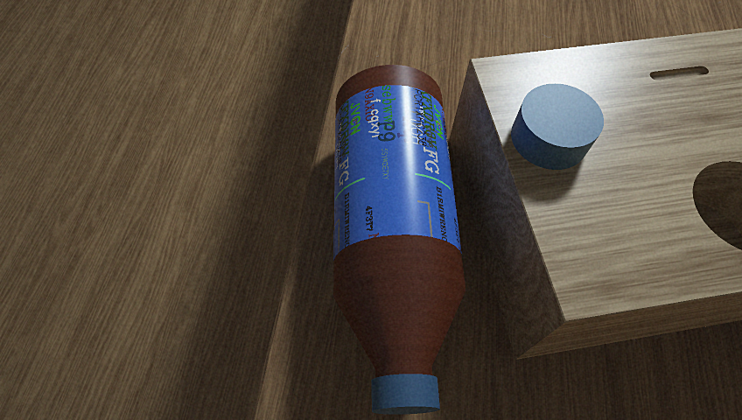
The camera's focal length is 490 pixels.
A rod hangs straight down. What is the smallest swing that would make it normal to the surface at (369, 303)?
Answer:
45 deg.
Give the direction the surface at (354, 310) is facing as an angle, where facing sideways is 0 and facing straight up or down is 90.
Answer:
27 deg.
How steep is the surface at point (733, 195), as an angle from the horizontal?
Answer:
90 deg.
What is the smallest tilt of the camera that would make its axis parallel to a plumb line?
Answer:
28 deg.
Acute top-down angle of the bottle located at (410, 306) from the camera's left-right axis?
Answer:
89 deg.
